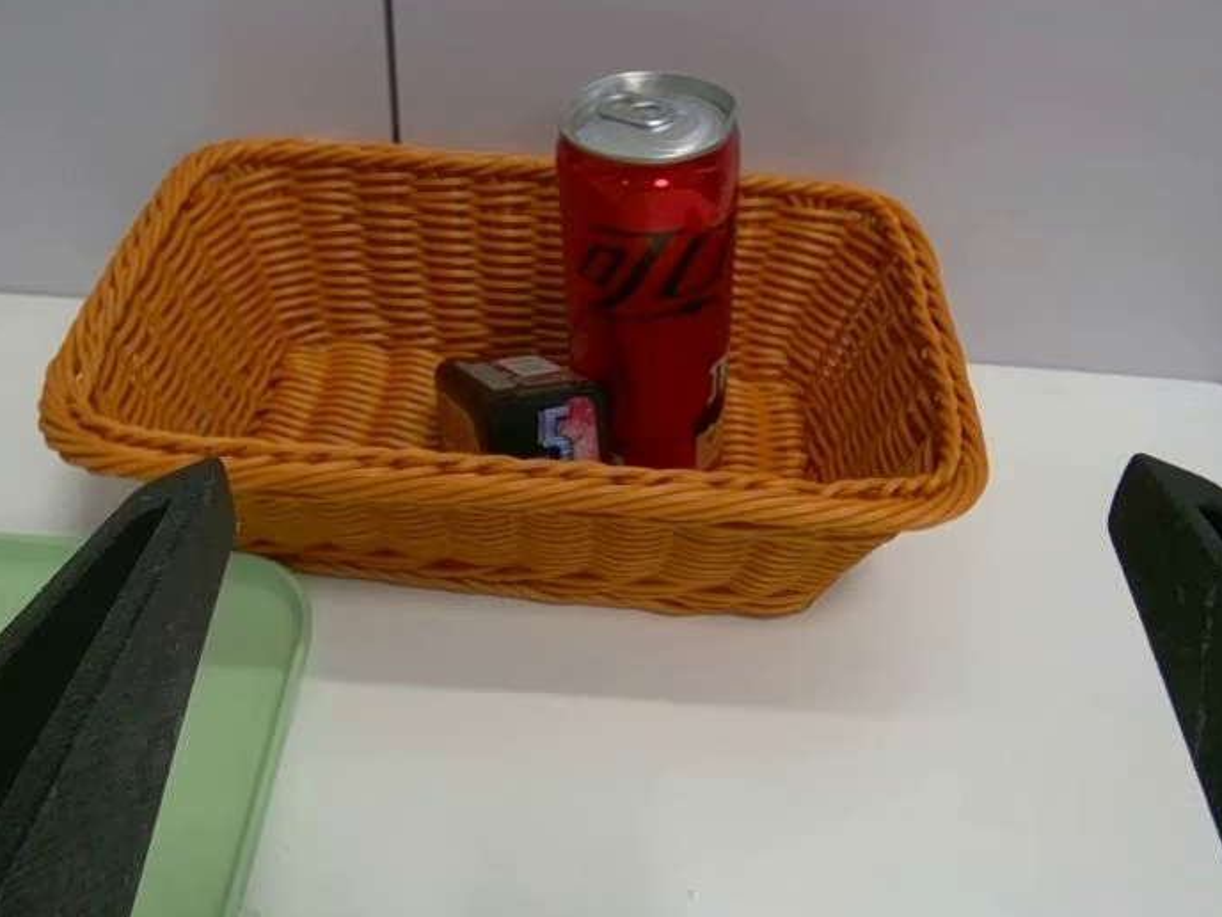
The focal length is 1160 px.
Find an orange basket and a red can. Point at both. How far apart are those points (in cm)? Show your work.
Orange basket: pixel (325, 263), depth ≈ 48.8 cm
Red can: pixel (650, 139), depth ≈ 33.8 cm
Gap in the image plane ≈ 12.7 cm
Depth gap = 48.8 - 33.8 = 15.0 cm
Straight-line distance = √(gap in the image plane² + depth gap²) = √(12.7² + 15.0²) = 19.7 cm
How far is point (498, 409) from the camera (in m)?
0.37
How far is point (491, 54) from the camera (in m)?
0.44
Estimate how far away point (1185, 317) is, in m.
0.52
